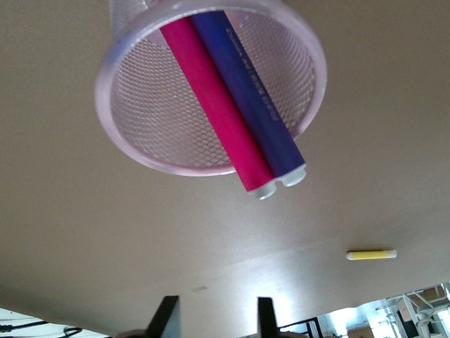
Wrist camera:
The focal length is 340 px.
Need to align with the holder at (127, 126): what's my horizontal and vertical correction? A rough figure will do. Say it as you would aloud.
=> four centimetres left, then nine centimetres up
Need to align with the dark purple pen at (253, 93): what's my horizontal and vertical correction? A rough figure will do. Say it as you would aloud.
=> two centimetres right, then ten centimetres up
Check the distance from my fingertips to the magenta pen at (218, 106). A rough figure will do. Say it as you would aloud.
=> ten centimetres
